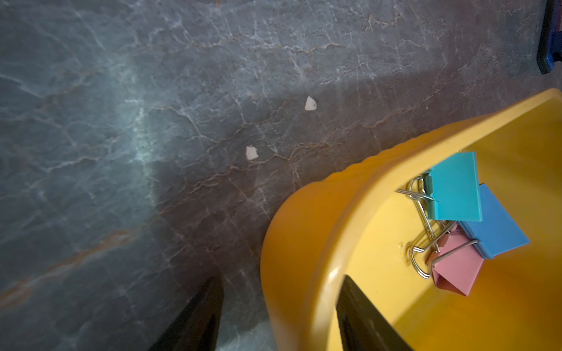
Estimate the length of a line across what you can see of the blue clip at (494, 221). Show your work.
Physical span ≈ 3.6 cm
Edge pixels: (472, 238), (507, 212)
Span in the image = √((507 - 472)² + (238 - 212)²) = 44 px
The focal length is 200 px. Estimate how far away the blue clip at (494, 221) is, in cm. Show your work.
Distance from the camera = focal length · physical span / span in the image = 200 · 3.6 / 44 = 16.4 cm
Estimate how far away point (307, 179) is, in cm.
12.0
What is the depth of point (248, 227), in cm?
10.5
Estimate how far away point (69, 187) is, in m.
0.07
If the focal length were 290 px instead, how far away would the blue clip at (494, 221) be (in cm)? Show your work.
Distance from the camera = focal length · physical span / span in the image = 290 · 3.6 / 44 = 23.7 cm
